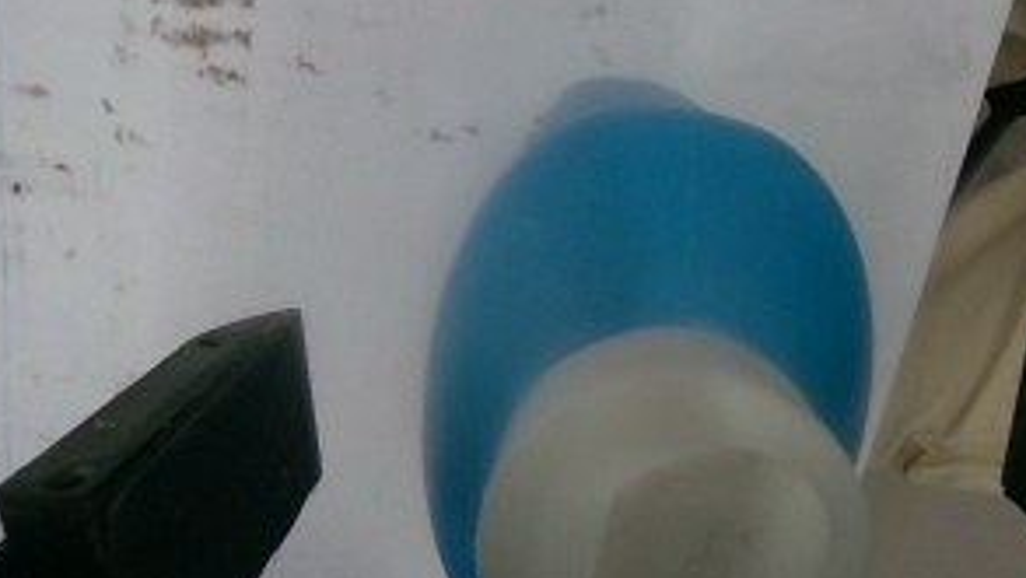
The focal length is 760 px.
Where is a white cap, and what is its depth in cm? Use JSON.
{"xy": [677, 520], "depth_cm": 5.2}
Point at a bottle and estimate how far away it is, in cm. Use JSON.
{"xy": [649, 369], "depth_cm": 6.2}
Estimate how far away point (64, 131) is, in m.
0.238
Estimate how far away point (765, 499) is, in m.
0.052
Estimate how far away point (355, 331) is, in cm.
25.4
